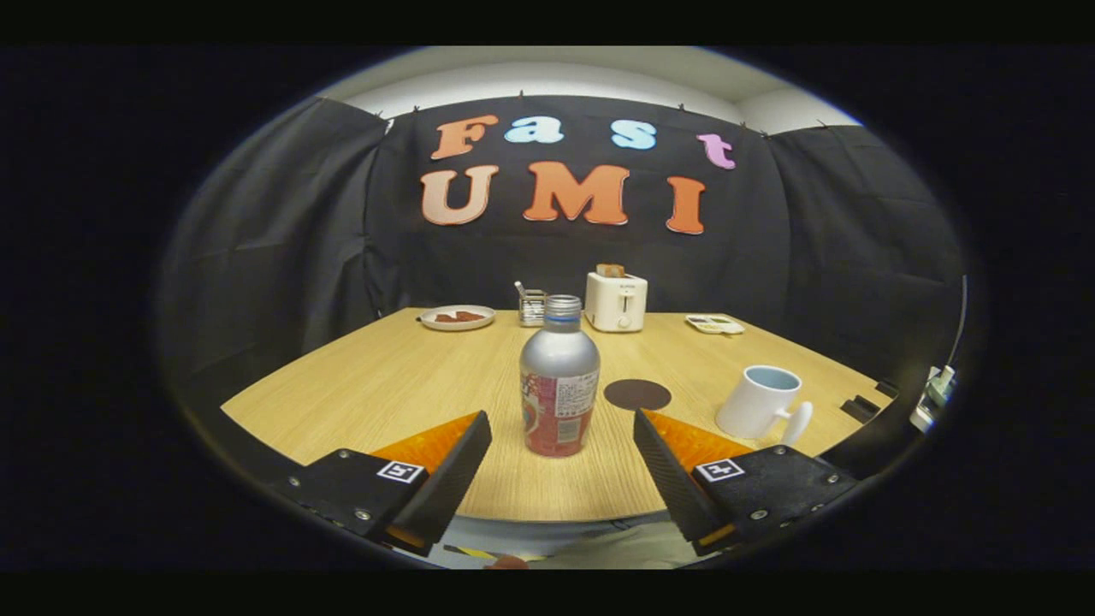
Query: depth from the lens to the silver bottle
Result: about 8.0 in
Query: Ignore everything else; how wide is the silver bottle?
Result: about 2.4 in
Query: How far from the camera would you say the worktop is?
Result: about 12.9 in
